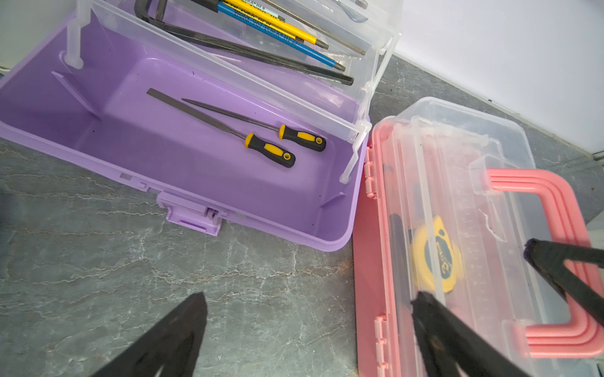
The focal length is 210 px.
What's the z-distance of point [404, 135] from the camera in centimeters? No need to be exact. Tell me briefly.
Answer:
I'd say 20 cm.
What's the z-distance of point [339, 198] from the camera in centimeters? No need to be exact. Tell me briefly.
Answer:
I'd say 22 cm.
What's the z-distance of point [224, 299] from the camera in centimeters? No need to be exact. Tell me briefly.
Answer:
I'd say 21 cm.
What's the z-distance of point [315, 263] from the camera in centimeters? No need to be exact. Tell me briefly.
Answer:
I'd say 24 cm.
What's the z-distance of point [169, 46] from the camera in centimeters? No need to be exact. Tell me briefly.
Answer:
I'd say 16 cm.
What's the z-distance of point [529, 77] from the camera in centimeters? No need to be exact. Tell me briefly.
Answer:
I'd say 43 cm.
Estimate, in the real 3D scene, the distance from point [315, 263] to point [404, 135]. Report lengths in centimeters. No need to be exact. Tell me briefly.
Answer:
roughly 16 cm
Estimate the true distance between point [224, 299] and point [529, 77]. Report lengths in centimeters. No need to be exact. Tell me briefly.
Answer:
Around 66 cm.
